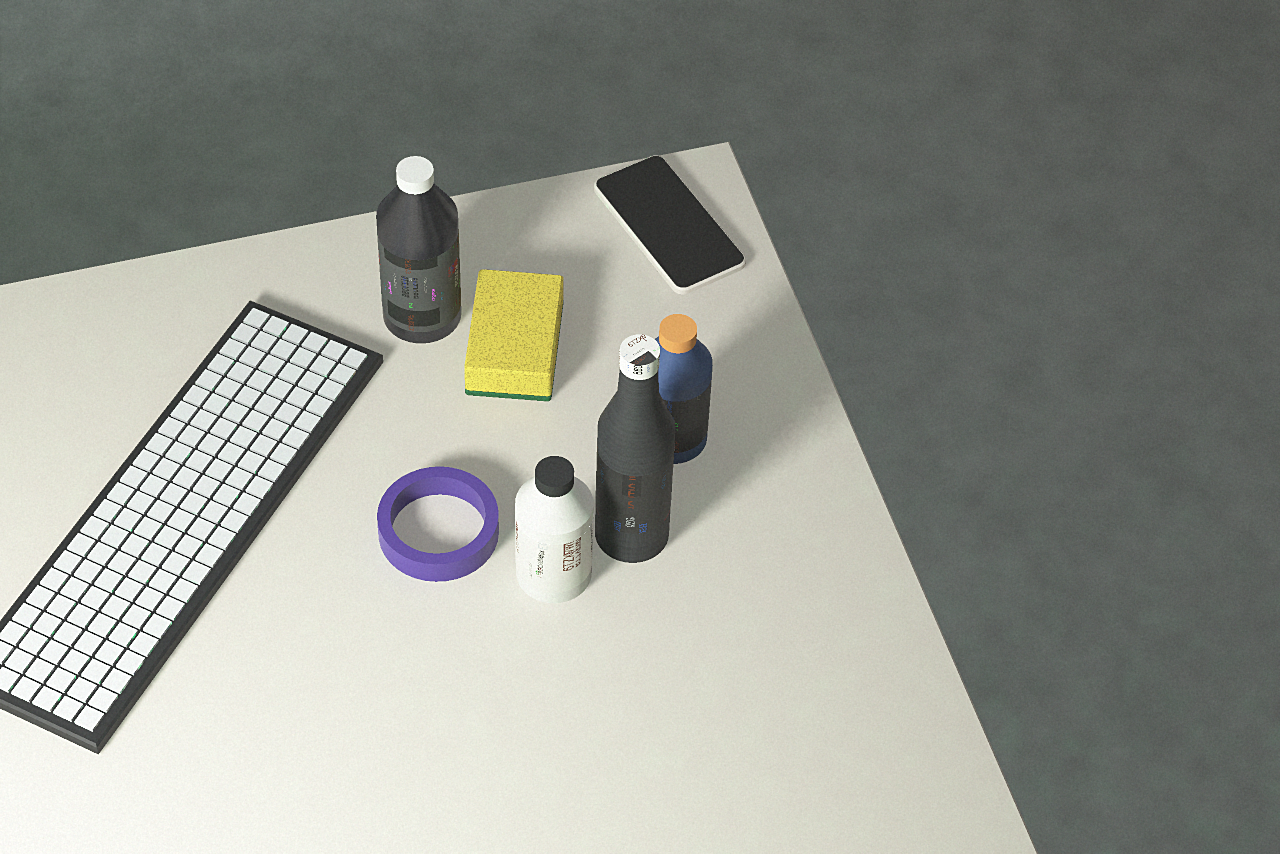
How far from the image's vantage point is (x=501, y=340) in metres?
2.33

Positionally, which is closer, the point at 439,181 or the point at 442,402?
the point at 442,402

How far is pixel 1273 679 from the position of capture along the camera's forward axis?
3.04 meters

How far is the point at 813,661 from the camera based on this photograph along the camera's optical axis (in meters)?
2.19

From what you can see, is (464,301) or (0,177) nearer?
(464,301)

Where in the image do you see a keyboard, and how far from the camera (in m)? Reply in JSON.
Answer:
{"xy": [174, 523], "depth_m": 2.233}

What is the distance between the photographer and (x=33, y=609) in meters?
2.18

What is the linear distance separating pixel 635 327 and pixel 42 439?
0.51 meters

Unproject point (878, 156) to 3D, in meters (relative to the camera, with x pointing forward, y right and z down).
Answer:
(3.504, 0.299, -0.339)

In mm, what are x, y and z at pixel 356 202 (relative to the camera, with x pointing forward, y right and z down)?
(3431, -348, -275)

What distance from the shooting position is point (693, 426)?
2273mm

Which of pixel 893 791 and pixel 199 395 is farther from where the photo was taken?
pixel 199 395

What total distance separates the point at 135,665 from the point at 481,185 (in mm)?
1405

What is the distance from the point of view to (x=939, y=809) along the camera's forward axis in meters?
2.11

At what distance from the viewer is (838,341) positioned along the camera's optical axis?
3316mm

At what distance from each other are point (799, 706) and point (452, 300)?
469 millimetres

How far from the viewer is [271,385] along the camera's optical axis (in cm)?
232.3

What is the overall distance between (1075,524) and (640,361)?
3.945 ft
